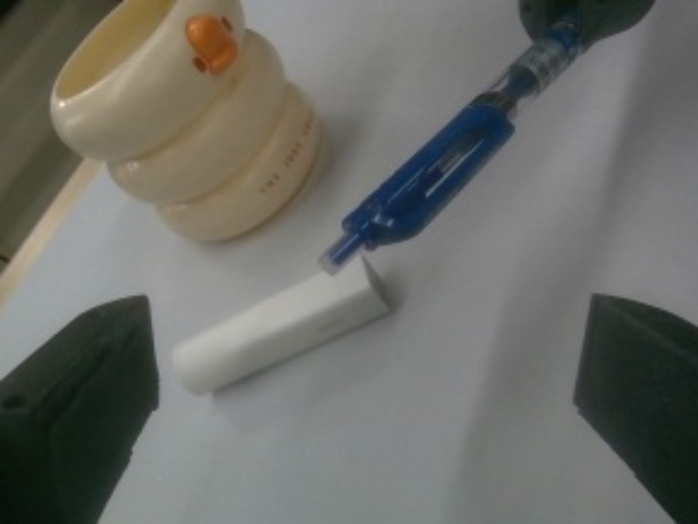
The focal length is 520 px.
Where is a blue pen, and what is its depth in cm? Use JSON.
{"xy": [412, 195], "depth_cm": 12.8}
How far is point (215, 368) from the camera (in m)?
0.211
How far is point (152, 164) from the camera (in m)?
0.232
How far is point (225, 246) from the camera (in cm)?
27.9
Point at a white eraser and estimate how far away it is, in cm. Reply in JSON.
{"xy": [328, 306], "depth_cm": 19.3}
